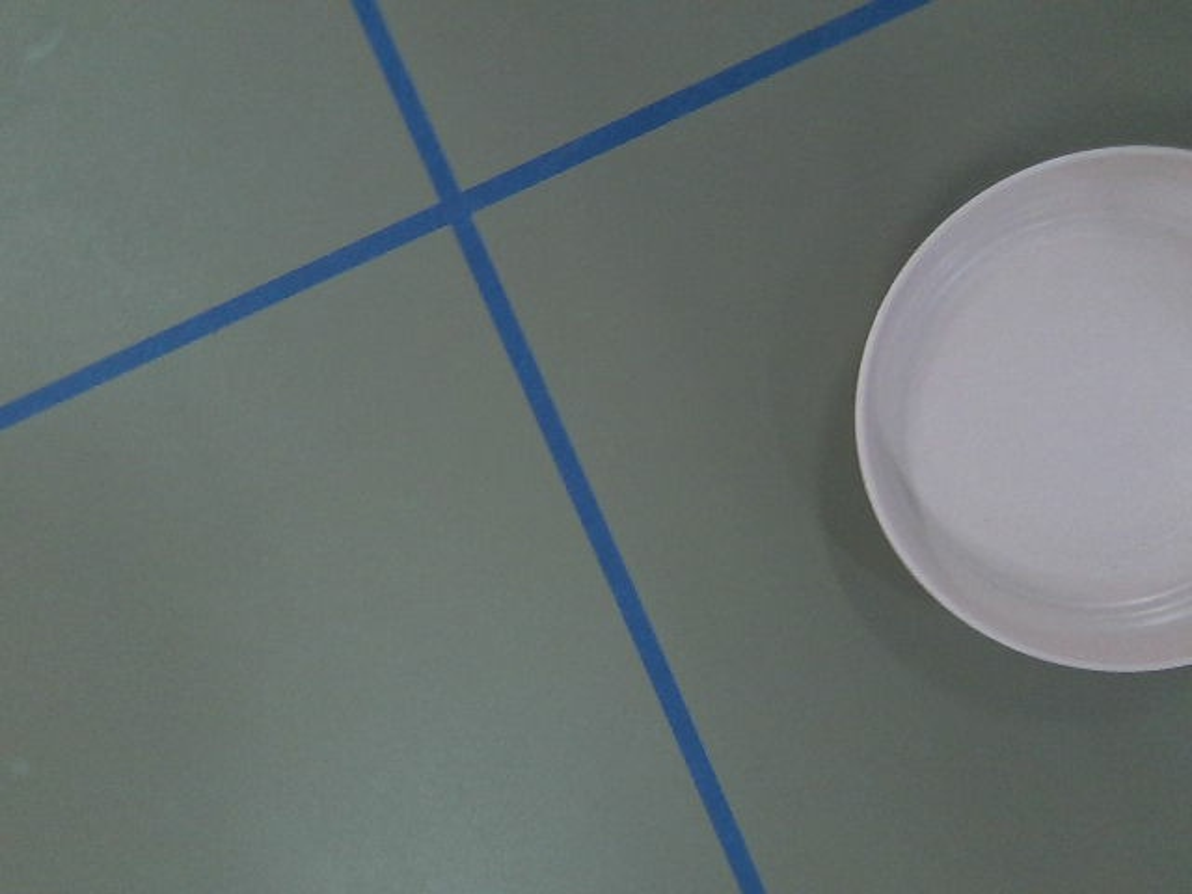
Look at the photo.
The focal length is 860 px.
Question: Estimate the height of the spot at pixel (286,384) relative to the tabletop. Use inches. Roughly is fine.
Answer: Its height is 0 inches.

